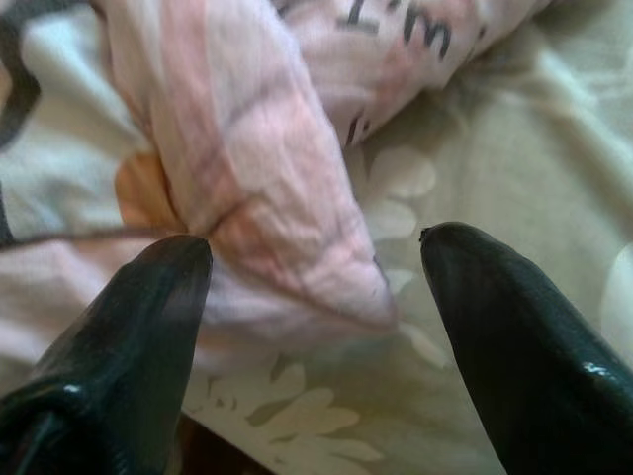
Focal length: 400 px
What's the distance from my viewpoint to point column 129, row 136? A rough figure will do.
10 centimetres
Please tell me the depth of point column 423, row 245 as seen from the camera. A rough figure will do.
11 centimetres
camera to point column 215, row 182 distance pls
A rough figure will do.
10 centimetres
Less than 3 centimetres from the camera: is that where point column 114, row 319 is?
No
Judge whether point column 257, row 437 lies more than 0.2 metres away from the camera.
No
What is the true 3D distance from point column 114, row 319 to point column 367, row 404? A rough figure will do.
11 centimetres
